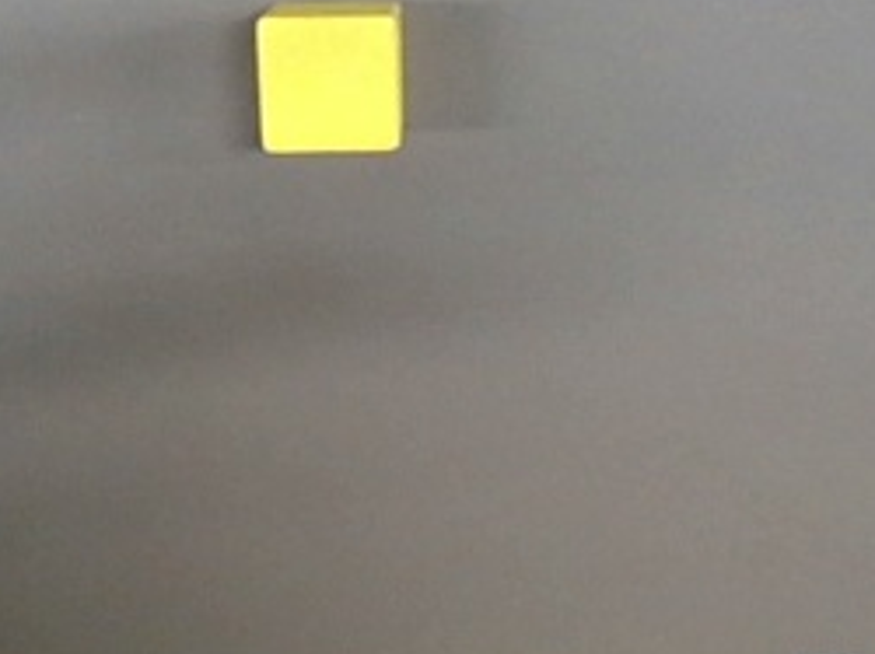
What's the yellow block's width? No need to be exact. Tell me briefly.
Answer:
It's about 50 mm across.
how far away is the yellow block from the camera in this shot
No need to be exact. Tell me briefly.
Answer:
486 mm.
